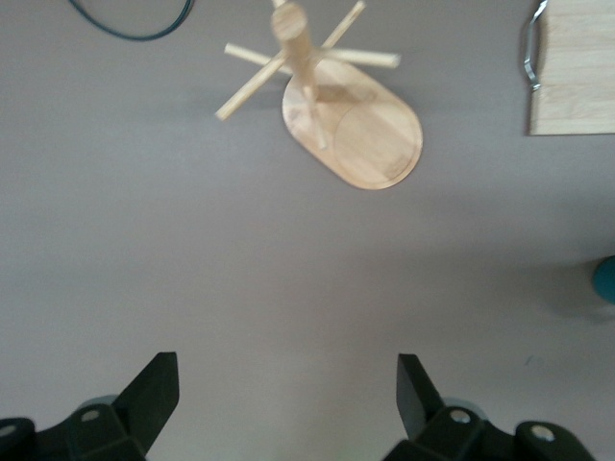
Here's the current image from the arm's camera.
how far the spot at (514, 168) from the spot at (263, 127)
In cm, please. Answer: 37.7 cm
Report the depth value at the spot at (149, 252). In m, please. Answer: 0.597 m
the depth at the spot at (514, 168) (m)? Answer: 0.549 m
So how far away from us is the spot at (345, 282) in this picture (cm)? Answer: 59.3 cm
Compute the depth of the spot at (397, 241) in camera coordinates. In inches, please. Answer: 22.7 in
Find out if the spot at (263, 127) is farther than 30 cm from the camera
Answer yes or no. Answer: yes
